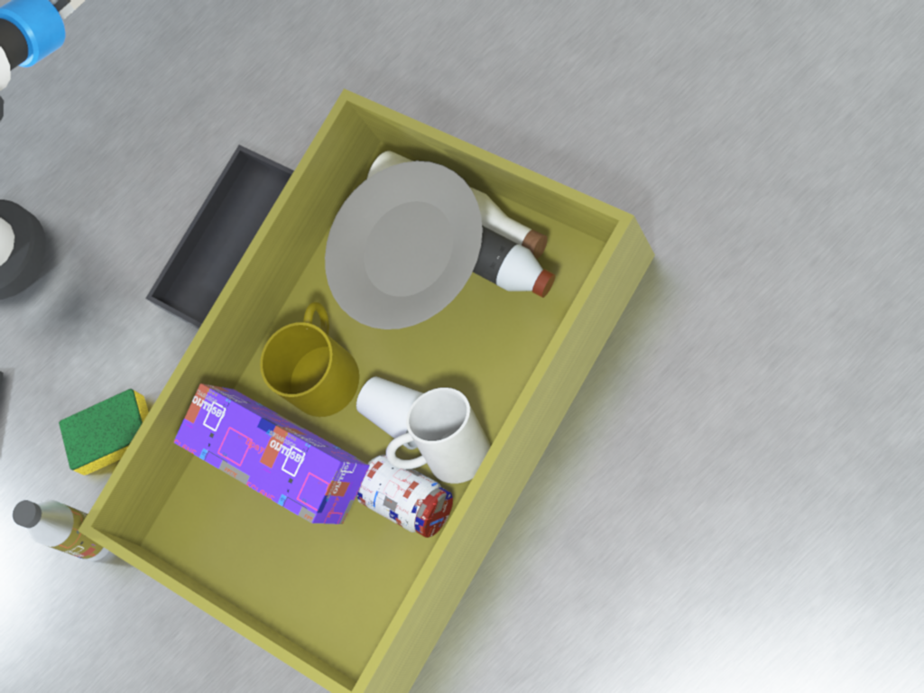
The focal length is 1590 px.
The Euclidean distance from the sponge located at <103, 431> to the bottle located at <511, 265> measures 0.55 meters.
The distance from the camera to the sponge located at <103, 431> is 1.94 meters.
The range from the camera to the mug located at <306, 364> is 1.92 meters.
The bottle located at <511, 265> is at a depth of 1.79 meters.
Checking the surface at <716, 505> against the surface at <300, 129>, the one with less depth is the surface at <716, 505>.
